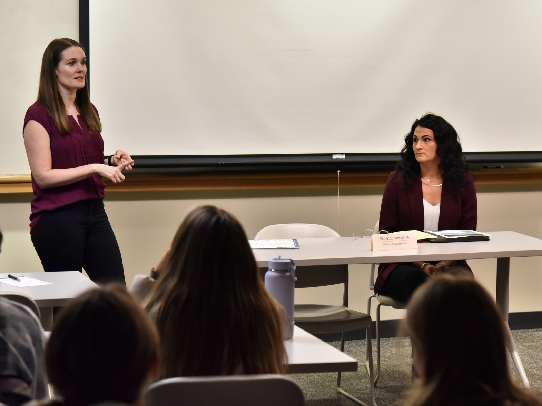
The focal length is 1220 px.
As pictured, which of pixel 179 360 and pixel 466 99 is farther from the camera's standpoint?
pixel 466 99

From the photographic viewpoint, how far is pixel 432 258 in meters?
5.26

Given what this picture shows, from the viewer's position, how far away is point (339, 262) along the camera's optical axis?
508cm

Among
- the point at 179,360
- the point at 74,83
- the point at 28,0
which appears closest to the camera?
the point at 179,360

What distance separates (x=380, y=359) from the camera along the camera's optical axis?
6.99 m

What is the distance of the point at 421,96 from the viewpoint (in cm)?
759

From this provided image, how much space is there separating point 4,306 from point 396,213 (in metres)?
4.10

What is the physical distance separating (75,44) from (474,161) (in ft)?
9.79

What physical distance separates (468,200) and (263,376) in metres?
4.35

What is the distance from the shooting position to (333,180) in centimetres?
744

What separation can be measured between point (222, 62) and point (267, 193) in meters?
0.86

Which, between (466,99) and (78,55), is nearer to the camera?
(78,55)

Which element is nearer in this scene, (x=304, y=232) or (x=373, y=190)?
(x=304, y=232)

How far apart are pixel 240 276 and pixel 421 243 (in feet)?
10.5

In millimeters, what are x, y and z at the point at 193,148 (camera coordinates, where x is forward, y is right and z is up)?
(7107, -452, 318)

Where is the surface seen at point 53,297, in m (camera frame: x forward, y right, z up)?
(3.96, -0.71, -0.31)

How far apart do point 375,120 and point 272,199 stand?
31.7 inches

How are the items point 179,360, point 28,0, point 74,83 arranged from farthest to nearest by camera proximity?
1. point 28,0
2. point 74,83
3. point 179,360

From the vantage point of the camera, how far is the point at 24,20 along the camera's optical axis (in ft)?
21.7

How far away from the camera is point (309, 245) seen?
5.73m

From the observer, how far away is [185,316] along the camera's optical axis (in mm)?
2694

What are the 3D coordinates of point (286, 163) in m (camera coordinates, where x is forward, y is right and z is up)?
(7.24, 0.09, 0.24)

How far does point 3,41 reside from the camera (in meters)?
6.61
